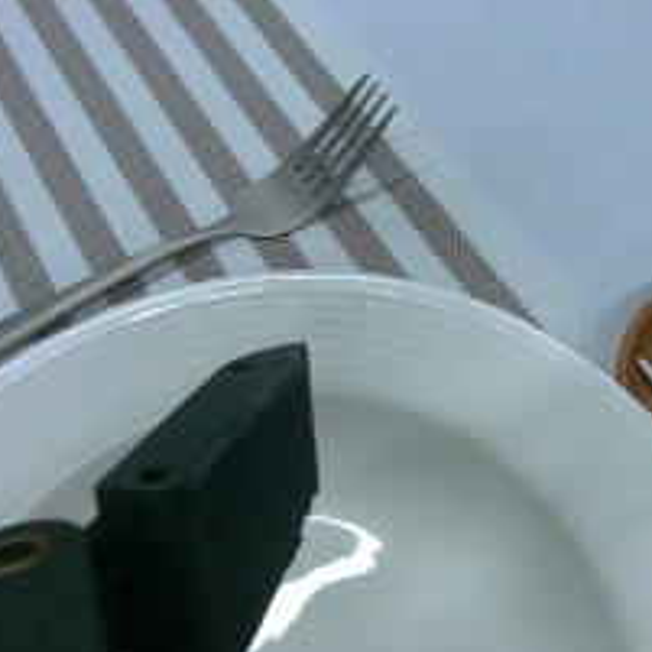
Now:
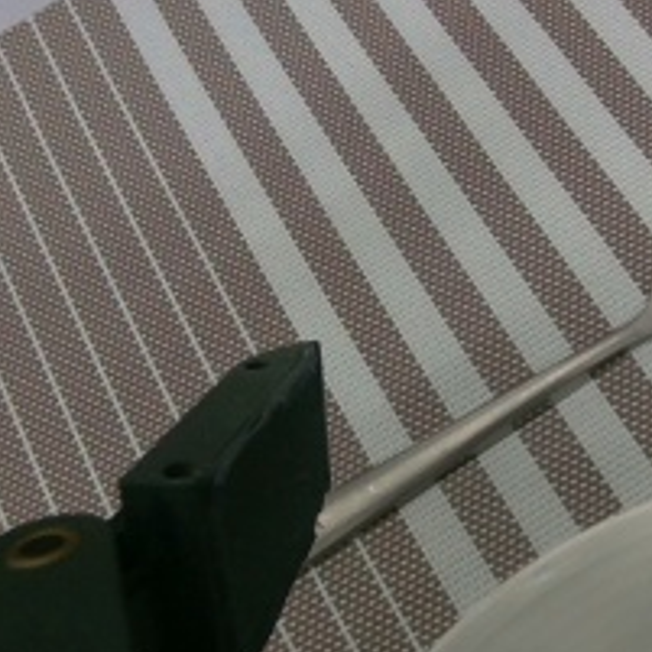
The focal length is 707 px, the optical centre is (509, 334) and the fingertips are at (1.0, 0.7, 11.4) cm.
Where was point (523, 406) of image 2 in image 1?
[116, 284]
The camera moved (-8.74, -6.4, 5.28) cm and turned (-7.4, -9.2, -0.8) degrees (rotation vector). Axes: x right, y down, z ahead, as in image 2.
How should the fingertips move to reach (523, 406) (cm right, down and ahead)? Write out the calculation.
Same point in image 1: (116, 284)
Lens distortion: small
Without the rotation = (116, 284) rotated by (7.4, 9.2, 0.8) degrees = (250, 193)
Disparity in x = 250 - 523 = -273 px
Pixels from centre = 250 - 509 = -259 px
Depth = (focal length * move right - pixels from centre * move ahead) / disparity = (707 * (-8.74) - (-259) * 5.28) / (-273) = (-6179.18 - (-1367.52)) / (-273) = -4811.66 / (-273) = 17.6 cm
Right of the camera = (x - centre x) * depth / focal length = (523 - 509) * 17.6 / 707 = 0.3 cm
Down from the camera = (y - centre y) * depth / focal length = (406 - 334) * 17.6 / 707 = 1.8 cm
Offset = (right, down, depth) - fingertips = (0.3, 1.8, 17.6) - (1.0, 0.7, 11.4) = (-0.7, 1.1, 6.2) cm
Would closing now pinch that exact spot? no
